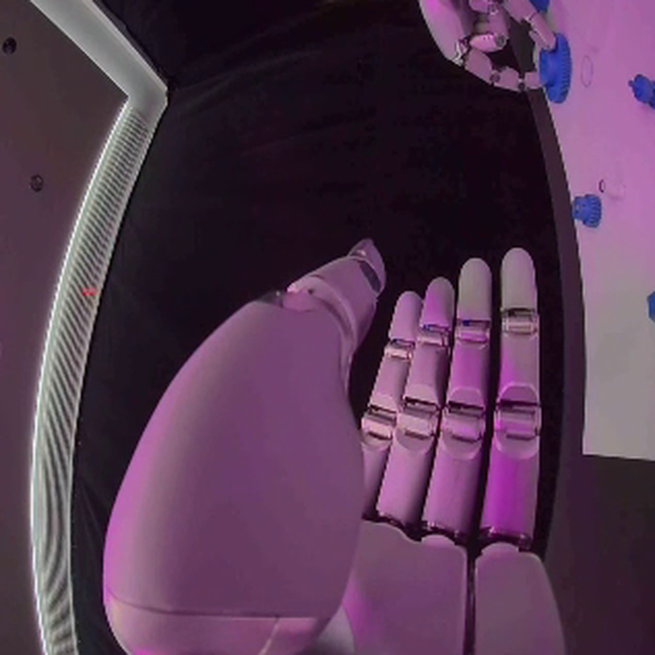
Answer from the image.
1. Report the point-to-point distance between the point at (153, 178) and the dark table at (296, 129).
I'd say 784 mm.
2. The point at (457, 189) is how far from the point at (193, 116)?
My estimate is 1247 mm.
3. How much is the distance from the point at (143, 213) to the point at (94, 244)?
It's about 283 mm.
